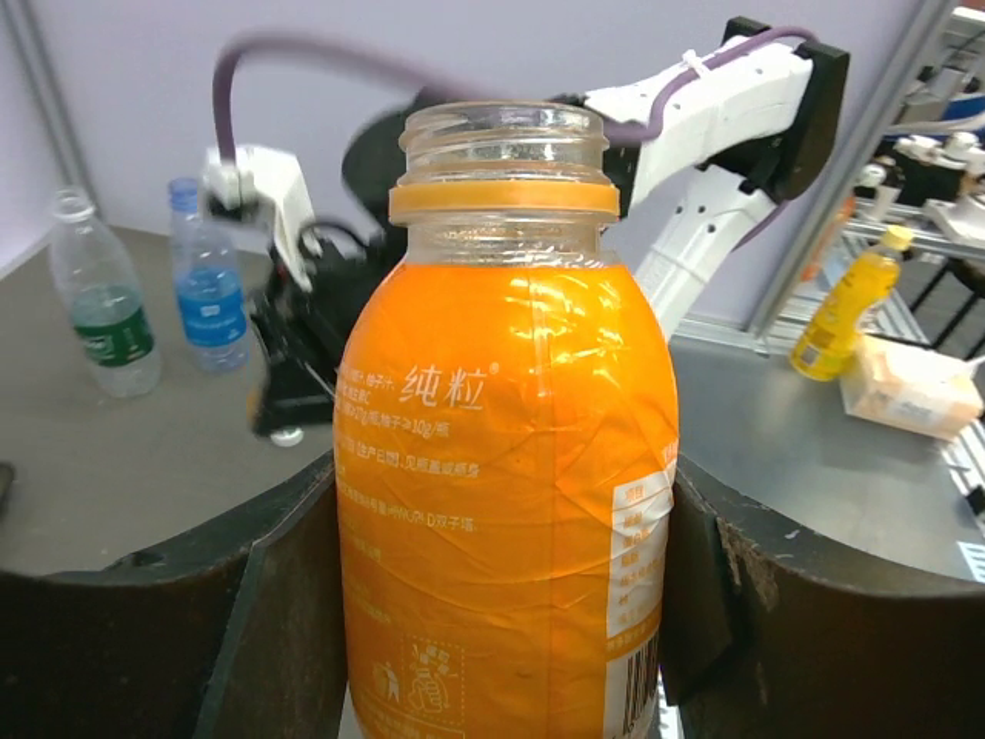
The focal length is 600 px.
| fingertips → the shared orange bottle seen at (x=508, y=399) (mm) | 68 |
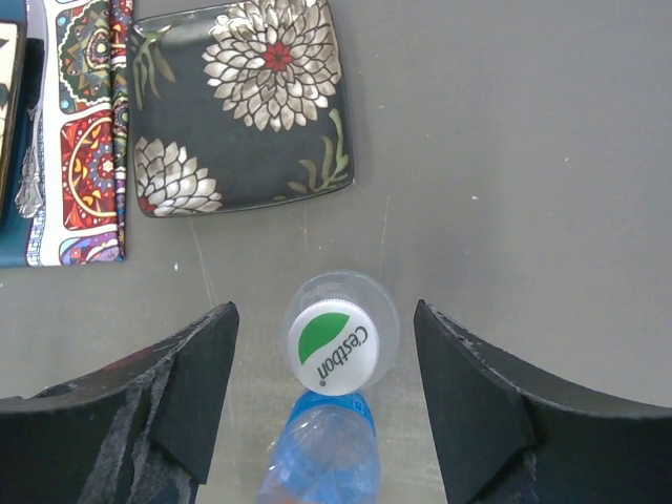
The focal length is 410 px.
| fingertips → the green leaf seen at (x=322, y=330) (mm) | 13 |
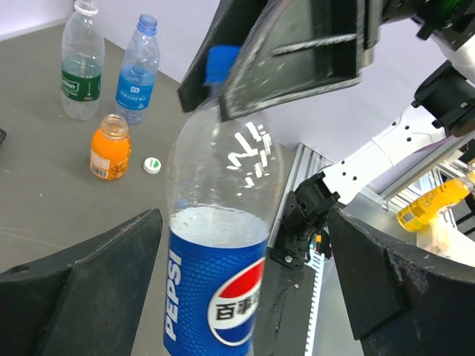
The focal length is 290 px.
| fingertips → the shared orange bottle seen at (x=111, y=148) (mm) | 383 |
